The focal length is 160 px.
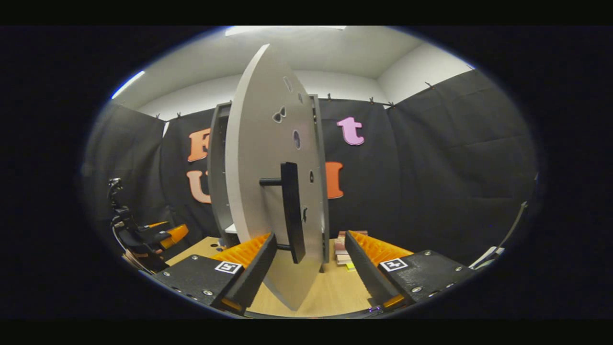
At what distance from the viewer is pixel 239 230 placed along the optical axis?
11.7 cm

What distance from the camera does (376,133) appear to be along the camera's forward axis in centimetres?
103.8

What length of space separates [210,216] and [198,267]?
1.072 meters

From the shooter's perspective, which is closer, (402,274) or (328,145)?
(402,274)

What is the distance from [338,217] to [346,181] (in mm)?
288

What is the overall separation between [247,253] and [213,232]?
1.090 m

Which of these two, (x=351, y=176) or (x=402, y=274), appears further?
(x=351, y=176)

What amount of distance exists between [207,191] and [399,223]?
1.446m

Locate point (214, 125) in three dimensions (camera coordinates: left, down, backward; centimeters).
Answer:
(34.6, -21.5, -46.0)

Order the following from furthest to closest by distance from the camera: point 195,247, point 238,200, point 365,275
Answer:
point 195,247 > point 238,200 > point 365,275

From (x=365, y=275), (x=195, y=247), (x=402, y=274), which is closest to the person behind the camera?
(x=402, y=274)

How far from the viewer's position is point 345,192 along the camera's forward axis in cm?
101.1

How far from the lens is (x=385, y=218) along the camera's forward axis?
0.982 m

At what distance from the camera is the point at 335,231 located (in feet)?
3.262

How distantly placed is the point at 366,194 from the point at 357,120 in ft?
2.085

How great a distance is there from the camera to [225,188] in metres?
0.561

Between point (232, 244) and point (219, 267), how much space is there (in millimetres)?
626

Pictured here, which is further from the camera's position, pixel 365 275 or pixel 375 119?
pixel 375 119

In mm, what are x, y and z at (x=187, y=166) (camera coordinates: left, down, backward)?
(876, -82, -864)

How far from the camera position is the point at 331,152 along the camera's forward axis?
3.429 ft

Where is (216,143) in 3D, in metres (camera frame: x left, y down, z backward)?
(0.339, -0.137, -0.483)

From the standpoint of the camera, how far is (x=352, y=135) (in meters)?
1.055

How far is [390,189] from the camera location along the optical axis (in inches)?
39.21
